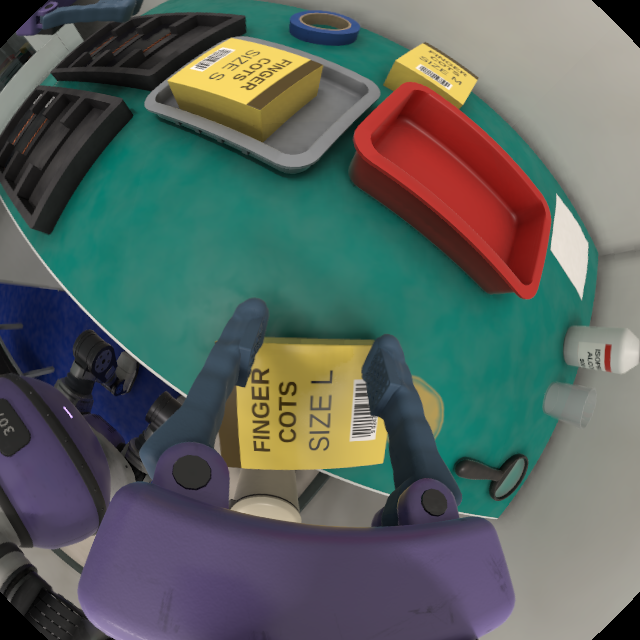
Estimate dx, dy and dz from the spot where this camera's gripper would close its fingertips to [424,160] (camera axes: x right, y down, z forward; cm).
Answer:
(12.0, -19.3, 9.6)

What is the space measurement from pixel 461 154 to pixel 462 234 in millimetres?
150

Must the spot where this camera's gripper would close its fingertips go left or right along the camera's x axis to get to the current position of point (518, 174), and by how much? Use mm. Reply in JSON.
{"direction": "right", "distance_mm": 231}

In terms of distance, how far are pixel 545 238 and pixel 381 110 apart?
226 millimetres

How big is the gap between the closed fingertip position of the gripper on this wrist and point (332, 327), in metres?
0.090

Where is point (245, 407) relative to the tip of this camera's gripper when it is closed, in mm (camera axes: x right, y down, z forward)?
(-52, 50, 31)

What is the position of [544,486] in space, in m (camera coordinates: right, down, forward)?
(0.397, 0.295, 0.248)

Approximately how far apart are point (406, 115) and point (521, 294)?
240 millimetres

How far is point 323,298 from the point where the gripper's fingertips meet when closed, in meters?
0.093

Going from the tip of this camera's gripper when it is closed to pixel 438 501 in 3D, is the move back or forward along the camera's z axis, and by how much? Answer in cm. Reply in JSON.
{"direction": "back", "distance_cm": 8.2}

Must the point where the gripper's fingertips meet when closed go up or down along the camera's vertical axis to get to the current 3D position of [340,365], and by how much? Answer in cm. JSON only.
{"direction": "down", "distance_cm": 2.0}

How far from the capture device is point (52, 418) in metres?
0.253

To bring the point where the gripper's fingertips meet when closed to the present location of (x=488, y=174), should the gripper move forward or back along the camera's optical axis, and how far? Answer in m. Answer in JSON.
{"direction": "forward", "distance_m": 0.091}

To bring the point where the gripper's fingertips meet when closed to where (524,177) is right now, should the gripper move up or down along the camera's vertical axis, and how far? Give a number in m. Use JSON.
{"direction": "up", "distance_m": 0.179}

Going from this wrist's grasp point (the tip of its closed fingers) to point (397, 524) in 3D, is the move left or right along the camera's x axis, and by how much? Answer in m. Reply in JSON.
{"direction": "right", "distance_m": 0.023}

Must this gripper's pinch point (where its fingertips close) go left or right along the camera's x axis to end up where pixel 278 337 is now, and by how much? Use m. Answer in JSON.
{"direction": "left", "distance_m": 0.035}

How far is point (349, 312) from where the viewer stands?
0.743ft

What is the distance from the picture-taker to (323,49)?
0.218 meters

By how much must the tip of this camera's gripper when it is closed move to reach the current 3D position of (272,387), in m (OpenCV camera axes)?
(-0.032, 0.035, 0.033)

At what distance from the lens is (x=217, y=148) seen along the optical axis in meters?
0.205
